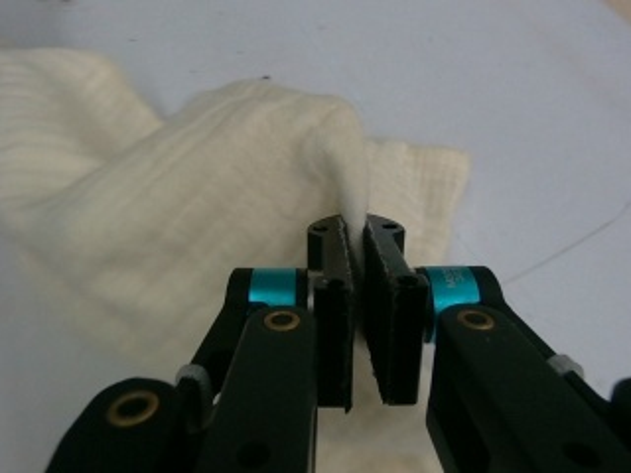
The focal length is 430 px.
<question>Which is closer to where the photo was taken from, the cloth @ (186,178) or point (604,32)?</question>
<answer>cloth @ (186,178)</answer>
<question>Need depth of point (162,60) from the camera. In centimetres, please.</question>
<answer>24.8</answer>
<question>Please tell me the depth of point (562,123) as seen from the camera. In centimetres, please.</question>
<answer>24.4</answer>
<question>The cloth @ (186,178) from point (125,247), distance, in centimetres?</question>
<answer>3.8</answer>
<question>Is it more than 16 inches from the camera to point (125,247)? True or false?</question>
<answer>False</answer>
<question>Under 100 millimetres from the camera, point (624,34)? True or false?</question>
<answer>False</answer>
